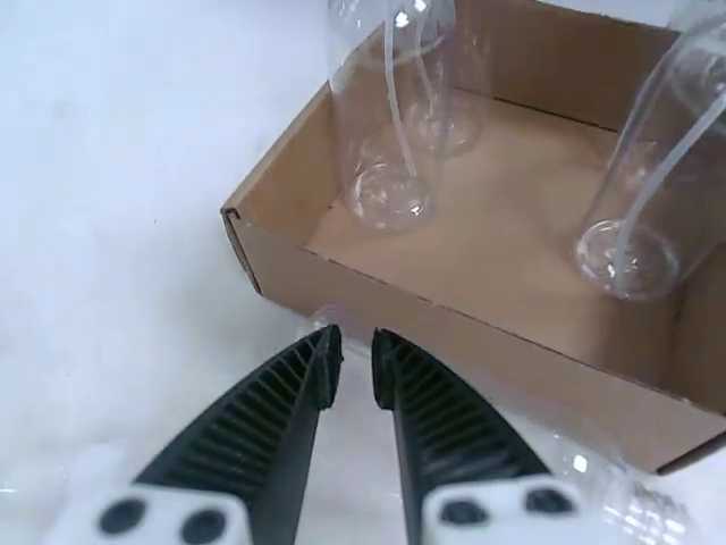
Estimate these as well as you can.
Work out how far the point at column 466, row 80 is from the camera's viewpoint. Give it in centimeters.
27.5 centimeters
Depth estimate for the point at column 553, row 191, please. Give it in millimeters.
262 millimeters
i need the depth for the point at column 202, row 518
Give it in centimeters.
7.4 centimeters
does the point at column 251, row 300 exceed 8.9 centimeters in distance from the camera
Yes
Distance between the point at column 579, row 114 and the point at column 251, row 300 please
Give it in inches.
7.9 inches
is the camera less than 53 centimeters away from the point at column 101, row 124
Yes
